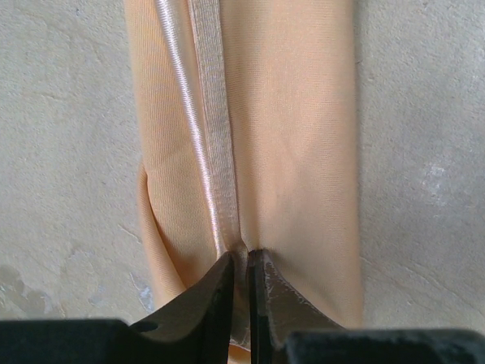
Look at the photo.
(1) How far to the side of the end effector does the cloth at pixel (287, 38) lie? [m] Positive means right.
Solution: 0.015
(2) Looking down the gripper's axis, how far ahead of the tips is the cloth? [m]
Solution: 0.037
